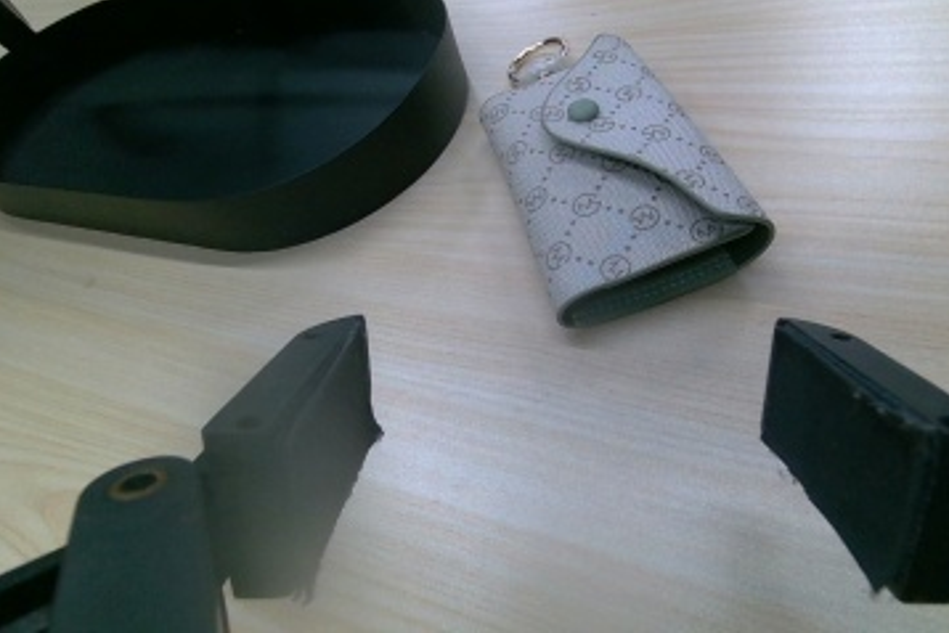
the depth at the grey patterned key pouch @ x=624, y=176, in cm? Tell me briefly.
Depth: 18 centimetres.
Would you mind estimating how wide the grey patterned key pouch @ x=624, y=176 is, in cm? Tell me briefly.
About 6 centimetres.
